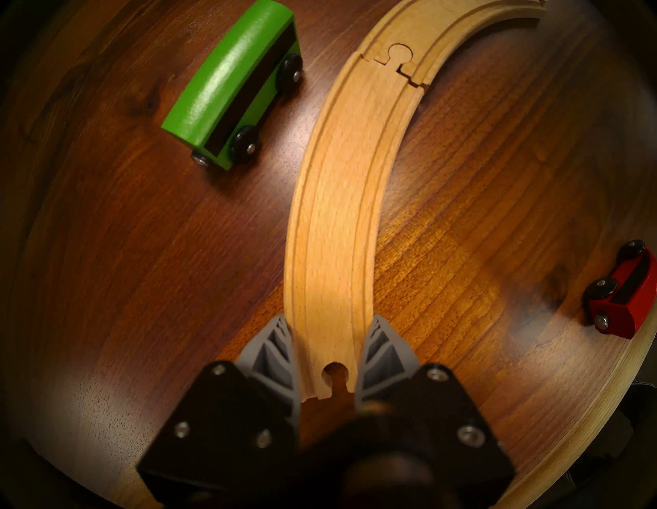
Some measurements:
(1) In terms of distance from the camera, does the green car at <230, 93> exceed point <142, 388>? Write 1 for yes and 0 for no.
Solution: 0
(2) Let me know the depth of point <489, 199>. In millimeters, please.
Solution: The camera is 120 mm from point <489, 199>.
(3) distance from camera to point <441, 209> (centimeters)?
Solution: About 12.1 cm.
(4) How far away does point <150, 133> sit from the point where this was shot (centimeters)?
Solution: It's about 12.5 cm away.
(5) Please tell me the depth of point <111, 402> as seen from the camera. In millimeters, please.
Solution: 128 mm from the camera.
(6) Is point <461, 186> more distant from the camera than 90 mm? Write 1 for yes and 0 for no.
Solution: 1
